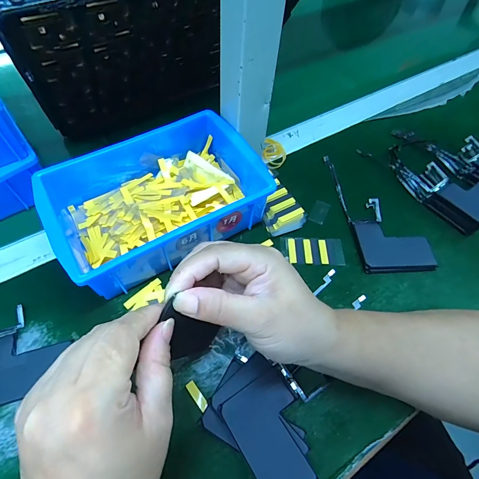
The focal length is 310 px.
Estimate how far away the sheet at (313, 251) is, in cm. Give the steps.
Endpoints: (281, 251), (343, 253)
Real size ≈ 6.6 cm
Size in the image = sqrt((343 - 281)^2 + (253 - 251)^2) = 62 px
Depth = focal length * real size / size in the image = 310 * 6.6 / 62 = 33.0 cm
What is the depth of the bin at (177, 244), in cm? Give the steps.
Endpoints: (52, 250), (253, 150)
Real size ≈ 23.4 cm
Size in the image = sqrt((253 - 52)^2 + (250 - 150)^2) = 225 px
Depth = focal length * real size / size in the image = 310 * 23.4 / 225 = 32.2 cm
